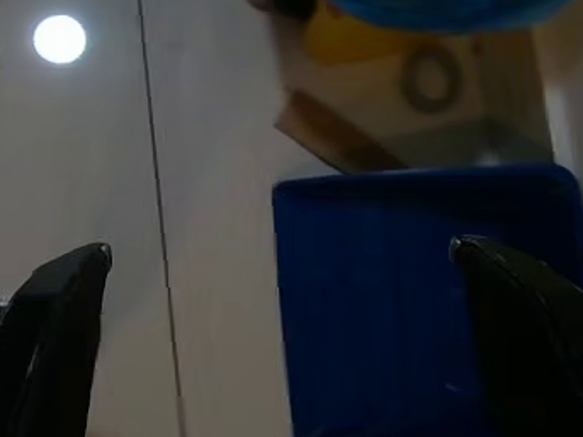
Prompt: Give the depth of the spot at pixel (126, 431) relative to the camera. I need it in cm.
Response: Its depth is about 60 cm.

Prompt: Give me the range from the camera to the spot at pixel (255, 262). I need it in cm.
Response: Roughly 63 cm.

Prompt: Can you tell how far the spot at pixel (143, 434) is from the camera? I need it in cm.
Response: Somewhere near 60 cm.

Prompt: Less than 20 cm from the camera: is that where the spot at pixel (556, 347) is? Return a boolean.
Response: True

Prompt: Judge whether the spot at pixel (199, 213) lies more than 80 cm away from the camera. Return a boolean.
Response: False

